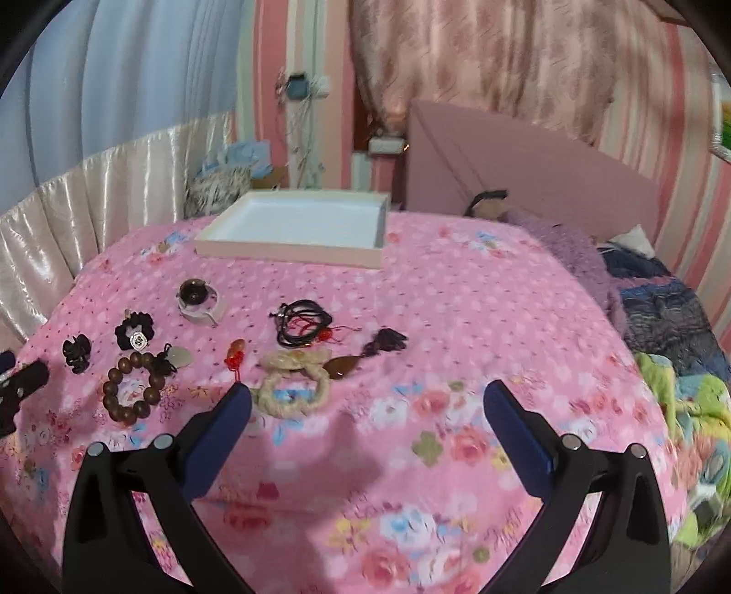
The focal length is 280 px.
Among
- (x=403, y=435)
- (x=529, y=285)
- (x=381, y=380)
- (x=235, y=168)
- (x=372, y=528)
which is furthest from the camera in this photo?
(x=235, y=168)

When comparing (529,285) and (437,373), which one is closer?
(437,373)

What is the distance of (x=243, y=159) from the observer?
1022 millimetres

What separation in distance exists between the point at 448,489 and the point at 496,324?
0.211 metres

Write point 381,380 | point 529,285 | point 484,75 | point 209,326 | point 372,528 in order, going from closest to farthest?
point 372,528
point 381,380
point 209,326
point 529,285
point 484,75

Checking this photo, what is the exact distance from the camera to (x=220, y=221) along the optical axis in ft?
1.608

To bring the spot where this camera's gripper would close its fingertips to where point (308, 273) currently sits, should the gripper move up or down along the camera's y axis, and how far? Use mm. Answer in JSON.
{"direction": "up", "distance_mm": 74}

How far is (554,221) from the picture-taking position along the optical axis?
47.12 inches

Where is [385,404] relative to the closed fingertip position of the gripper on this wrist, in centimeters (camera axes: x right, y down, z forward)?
(1.6, 5.7, 11.3)

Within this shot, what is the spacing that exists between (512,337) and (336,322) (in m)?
0.214

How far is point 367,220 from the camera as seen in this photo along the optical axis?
539mm

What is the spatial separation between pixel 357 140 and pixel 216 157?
25.52 inches

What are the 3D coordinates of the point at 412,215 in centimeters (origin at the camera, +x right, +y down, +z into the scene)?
(9.6, -17.6, 56.5)

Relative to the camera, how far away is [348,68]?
0.882 m

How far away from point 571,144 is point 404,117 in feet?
2.986

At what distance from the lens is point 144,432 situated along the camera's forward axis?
0.614ft

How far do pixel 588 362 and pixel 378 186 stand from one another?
117.8cm

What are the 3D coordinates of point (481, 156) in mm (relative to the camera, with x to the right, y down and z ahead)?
(504, -633, 1048)

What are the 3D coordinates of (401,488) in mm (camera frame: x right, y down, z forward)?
(27, 145, 180)

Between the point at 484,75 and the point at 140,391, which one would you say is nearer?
the point at 140,391

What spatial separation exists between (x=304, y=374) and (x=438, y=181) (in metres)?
1.082

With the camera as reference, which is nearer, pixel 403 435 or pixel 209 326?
pixel 403 435

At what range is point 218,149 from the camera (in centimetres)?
103.3

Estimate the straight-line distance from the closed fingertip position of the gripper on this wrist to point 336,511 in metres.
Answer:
0.126

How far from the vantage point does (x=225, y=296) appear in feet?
1.158

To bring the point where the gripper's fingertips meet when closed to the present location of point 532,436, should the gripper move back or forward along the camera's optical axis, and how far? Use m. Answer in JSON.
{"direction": "back", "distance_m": 0.063}

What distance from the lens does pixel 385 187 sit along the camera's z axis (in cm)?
125.4
